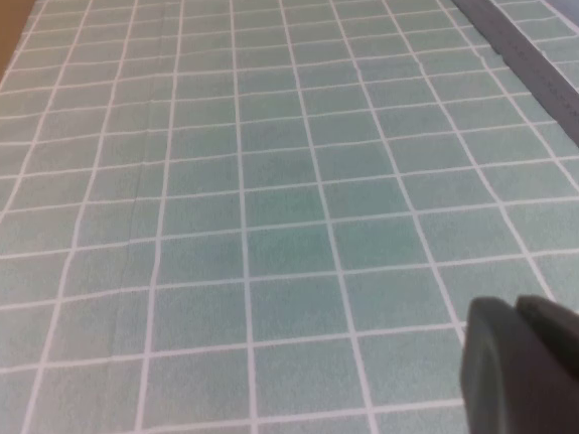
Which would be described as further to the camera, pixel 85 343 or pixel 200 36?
pixel 200 36

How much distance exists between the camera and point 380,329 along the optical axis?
0.288 meters

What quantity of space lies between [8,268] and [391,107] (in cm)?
28.0

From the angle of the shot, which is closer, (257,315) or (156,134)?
(257,315)

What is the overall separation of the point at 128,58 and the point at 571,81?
1.190 feet

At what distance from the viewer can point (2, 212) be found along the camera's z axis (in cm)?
37.5

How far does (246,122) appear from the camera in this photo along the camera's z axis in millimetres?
445

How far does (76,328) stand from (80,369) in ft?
0.086

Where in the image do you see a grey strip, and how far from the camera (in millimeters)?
[536, 60], 494 millimeters

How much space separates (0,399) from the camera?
26.8 cm

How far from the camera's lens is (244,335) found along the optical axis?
0.289 m

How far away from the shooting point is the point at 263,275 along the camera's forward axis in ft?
1.052

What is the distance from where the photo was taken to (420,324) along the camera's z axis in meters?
0.290

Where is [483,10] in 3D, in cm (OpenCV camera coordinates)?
(17.9, -19.1, 57.7)

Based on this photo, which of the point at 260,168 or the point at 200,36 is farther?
the point at 200,36

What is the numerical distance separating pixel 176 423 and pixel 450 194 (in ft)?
0.683

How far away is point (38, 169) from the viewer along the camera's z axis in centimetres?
41.1

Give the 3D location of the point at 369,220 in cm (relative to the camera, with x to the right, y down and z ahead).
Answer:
(4.6, 0.2, 35.2)
